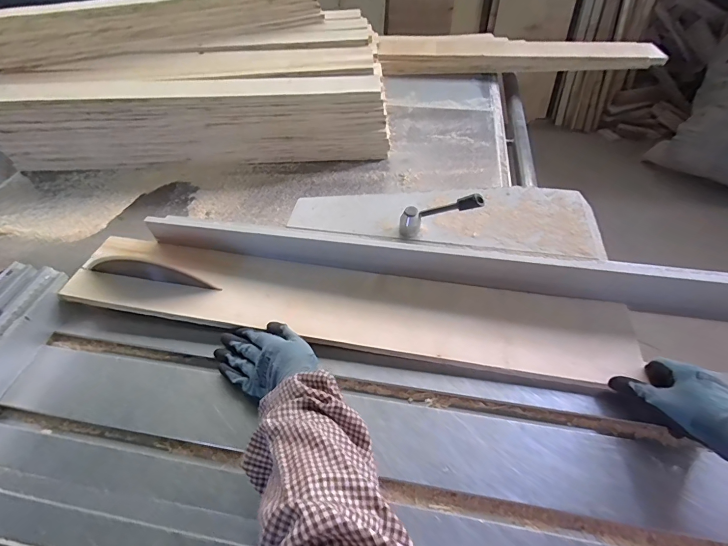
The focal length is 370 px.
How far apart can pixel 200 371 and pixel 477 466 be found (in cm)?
36.6

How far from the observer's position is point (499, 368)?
0.479 metres

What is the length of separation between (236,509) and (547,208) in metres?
0.609

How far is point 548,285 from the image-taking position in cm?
53.7

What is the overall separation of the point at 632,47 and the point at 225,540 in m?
1.456

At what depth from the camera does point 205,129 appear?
72.1 centimetres

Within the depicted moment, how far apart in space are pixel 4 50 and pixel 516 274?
105.3 cm

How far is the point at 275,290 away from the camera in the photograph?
0.548 m

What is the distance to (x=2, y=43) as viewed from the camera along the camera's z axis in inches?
28.88

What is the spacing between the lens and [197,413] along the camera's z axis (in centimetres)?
46.4

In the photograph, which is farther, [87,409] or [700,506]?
[87,409]

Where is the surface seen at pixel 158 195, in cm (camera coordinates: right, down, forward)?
(-40.5, -15.4, 73.5)

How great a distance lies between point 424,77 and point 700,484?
1014mm

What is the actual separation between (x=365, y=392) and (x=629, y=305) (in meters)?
0.403

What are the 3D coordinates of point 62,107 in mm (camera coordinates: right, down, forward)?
(-560, -306, 690)

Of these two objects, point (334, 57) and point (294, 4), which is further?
point (294, 4)

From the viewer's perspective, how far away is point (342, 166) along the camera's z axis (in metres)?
0.782

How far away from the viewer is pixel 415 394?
0.482 meters

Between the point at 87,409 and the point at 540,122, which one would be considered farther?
the point at 540,122

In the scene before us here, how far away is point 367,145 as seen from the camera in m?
0.765

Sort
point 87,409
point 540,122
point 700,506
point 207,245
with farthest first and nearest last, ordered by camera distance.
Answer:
point 540,122 > point 207,245 > point 87,409 > point 700,506

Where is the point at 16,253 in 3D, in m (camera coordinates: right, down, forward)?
(-0.594, -0.033, 0.637)

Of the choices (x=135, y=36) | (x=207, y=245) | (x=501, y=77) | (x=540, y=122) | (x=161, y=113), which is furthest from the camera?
(x=540, y=122)
